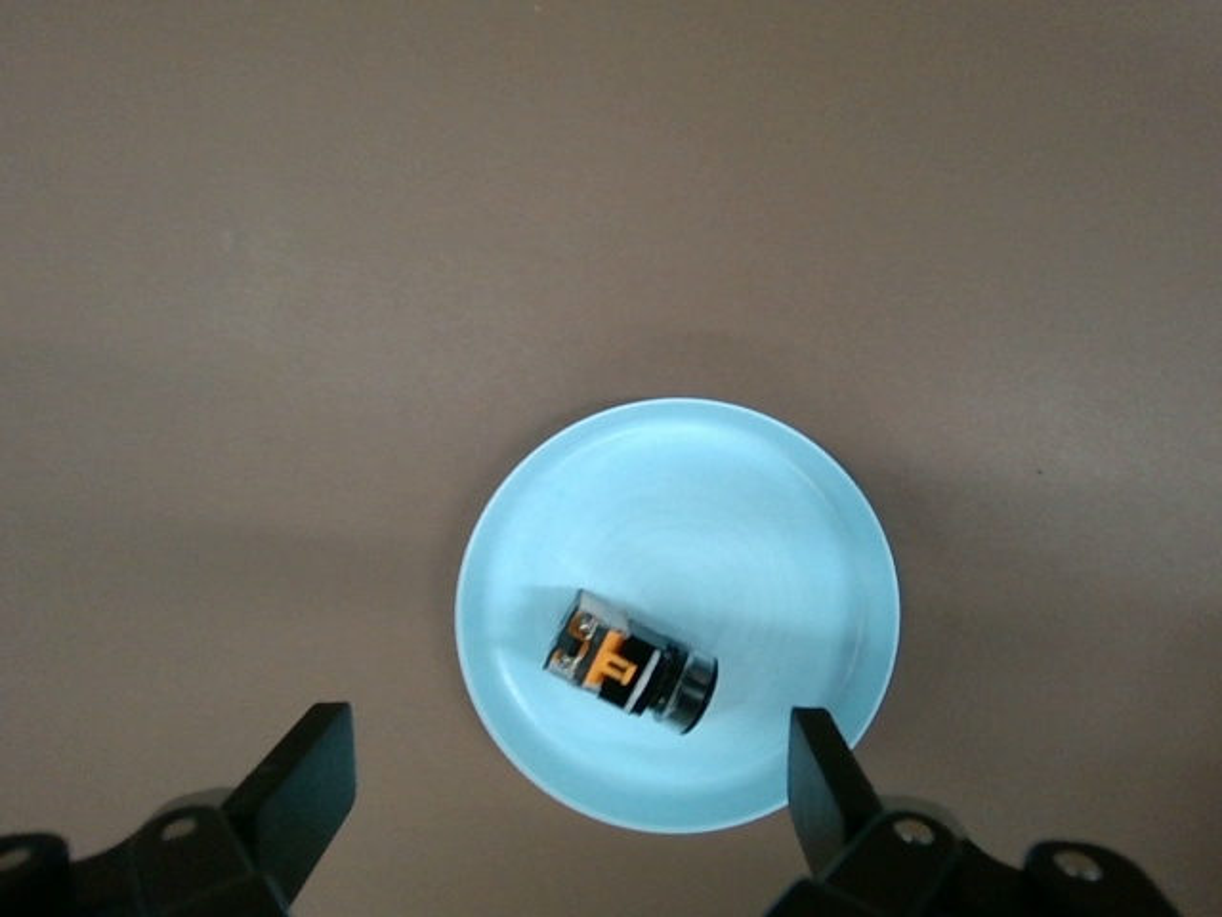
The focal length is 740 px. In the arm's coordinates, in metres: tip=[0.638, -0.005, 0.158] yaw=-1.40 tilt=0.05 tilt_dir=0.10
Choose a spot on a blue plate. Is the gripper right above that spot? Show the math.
Blue plate: pixel (764, 518)
Spot straight below the gripper: (591, 607)
Offset right in the image ≈ 0.076 m
Offset up in the image ≈ 0.034 m
Image right, in the arm's axes = (cos(yaw), sin(yaw)) = (cos(-1.40), sin(-1.40)) = (0.170, -0.985)
Image up, in the arm's axes = (-sin(yaw), cos(yaw)) = (0.985, 0.170)
Move = offset right × image right + offset up × image up = 0.076 × (0.170, -0.985) + 0.034 × (0.985, 0.170) = (0.046, -0.069) m
New position = tip + move = (0.638, -0.005) + (0.046, -0.069) = (0.684, -0.074) m
Length of the move = √(0.046² + (-0.069)²) = 0.083 m
Lined up (within 0.02 m)? 0.083 ≥ 0.02, so no
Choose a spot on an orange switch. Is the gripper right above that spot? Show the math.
Orange switch: pixel (625, 667)
Spot straight below the gripper: (591, 607)
Offset right in the image ≈ 0.014 m
Offset up in the image ≈ -0.022 m
Image right, in the arm's axes = (cos(yaw), sin(yaw)) = (cos(-1.40), sin(-1.40)) = (0.170, -0.985)
Image up, in the arm's axes = (-sin(yaw), cos(yaw)) = (0.985, 0.170)
Move = offset right × image right + offset up × image up = 0.014 × (0.170, -0.985) + (-0.022) × (0.985, 0.170) = (-0.019, -0.018) m
New position = tip + move = (0.638, -0.005) + (-0.019, -0.018) = (0.619, -0.023) m
Length of the move = √((-0.019)² + (-0.018)²) = 0.026 m
Lined up (within 0.02 m)? 0.026 ≥ 0.02, so no
